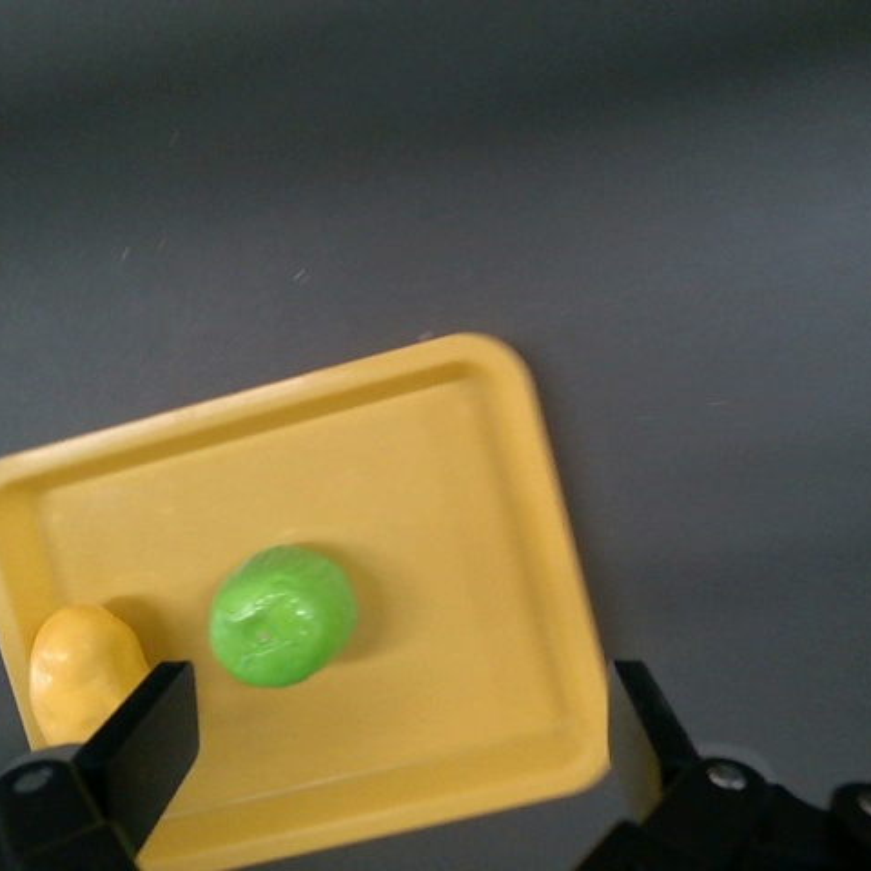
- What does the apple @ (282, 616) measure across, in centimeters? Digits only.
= 7.7
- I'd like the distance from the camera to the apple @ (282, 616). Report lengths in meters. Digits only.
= 0.351
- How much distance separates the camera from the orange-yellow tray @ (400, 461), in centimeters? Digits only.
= 41.0
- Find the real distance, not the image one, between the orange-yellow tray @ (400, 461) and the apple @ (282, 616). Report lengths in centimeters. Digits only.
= 11.1
